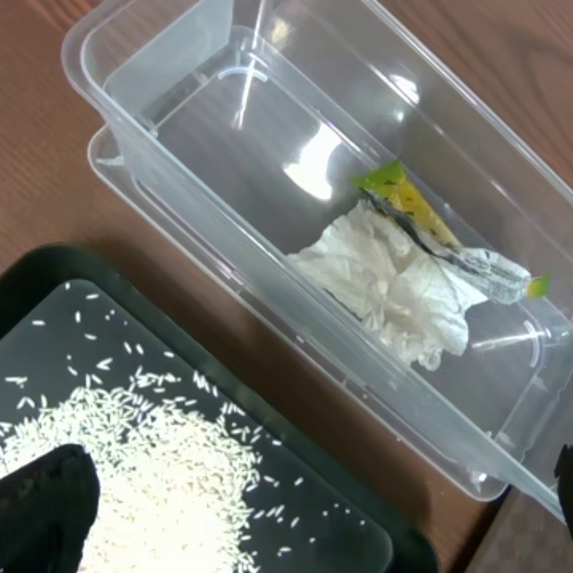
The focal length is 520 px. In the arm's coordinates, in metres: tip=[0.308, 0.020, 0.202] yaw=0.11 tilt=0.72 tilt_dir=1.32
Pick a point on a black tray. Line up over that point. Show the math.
Black tray: at (349, 532)
Spot straight below the gripper: (211, 419)
Gap right in the picture ≈ 0.082 m
Gap up in the picture ≈ -0.064 m
Picture right, in the arm's axes = (cos(yaw), sin(yaw)) = (cos(0.11), sin(0.11)) = (0.994, 0.110)
Picture up, in the arm's axes = (-sin(yaw), cos(yaw)) = (-0.110, 0.994)
Move = gap right * picture right + gap up * picture up = 0.082 * (0.994, 0.110) + (-0.064) * (-0.110, 0.994) = (0.089, -0.055) m
New position = tip + move = (0.308, 0.020) + (0.089, -0.055) = (0.397, -0.035) m
Distance to move = sqrt(0.089^2 + (-0.055)^2) = 0.105 m
Lined up before moving (within 0.02 m)? 0.105 >= 0.02, so no
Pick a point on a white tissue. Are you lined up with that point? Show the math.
White tissue: at (392, 284)
Spot straight below the gripper: (211, 419)
Gap right in the picture ≈ 0.095 m
Gap up in the picture ≈ 0.077 m
Picture right, in the arm's axes = (cos(yaw), sin(yaw)) = (cos(0.11), sin(0.11)) = (0.994, 0.110)
Picture up, in the arm's axes = (-sin(yaw), cos(yaw)) = (-0.110, 0.994)
Move = gap right * picture right + gap up * picture up = 0.095 * (0.994, 0.110) + 0.077 * (-0.110, 0.994) = (0.086, 0.087) m
New position = tip + move = (0.308, 0.020) + (0.086, 0.087) = (0.394, 0.107) m
Distance to move = sqrt(0.086^2 + 0.087^2) = 0.122 m
Lined up (within 0.02 m)? 0.122 >= 0.02, so no
